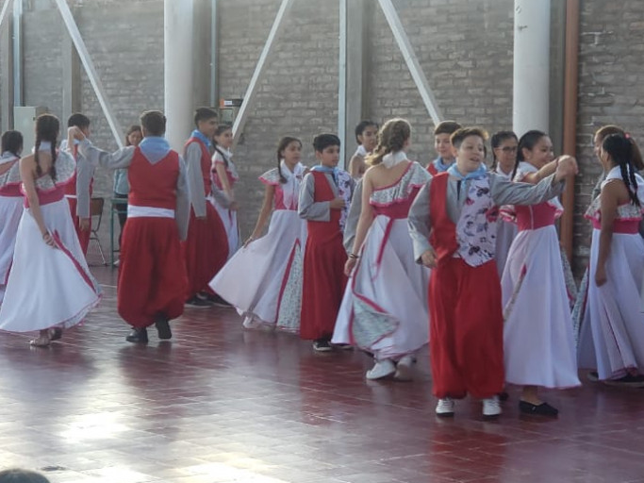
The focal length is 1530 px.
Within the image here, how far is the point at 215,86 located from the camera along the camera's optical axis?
19.5 m

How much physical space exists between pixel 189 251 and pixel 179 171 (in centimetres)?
298

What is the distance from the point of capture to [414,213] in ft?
28.2

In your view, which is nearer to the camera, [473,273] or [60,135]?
[473,273]

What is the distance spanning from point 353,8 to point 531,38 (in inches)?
150

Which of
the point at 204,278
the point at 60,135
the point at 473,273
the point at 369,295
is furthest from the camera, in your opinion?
the point at 60,135

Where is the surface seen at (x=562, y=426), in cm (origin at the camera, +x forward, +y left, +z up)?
(839, -133, -102)

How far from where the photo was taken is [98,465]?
24.0 feet

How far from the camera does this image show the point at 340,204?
11.5 m

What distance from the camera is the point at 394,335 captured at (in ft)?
33.0

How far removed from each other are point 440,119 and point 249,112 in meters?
3.39

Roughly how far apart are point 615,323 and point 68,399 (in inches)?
136

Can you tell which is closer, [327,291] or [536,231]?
[536,231]

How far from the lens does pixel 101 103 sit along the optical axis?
19.5 m

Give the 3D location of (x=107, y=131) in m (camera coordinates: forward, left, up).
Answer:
(21.59, 2.99, 1.54)

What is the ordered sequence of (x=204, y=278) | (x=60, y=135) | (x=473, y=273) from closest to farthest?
1. (x=473, y=273)
2. (x=204, y=278)
3. (x=60, y=135)

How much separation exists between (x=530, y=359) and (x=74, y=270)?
4245 mm

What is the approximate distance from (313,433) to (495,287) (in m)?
1.31

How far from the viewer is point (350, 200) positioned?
11.6 m

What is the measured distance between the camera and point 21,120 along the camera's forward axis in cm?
2311

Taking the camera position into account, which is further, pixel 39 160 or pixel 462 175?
pixel 39 160

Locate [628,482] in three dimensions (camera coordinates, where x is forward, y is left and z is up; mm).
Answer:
(6988, -1413, -1112)

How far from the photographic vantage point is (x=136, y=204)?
11.6 m
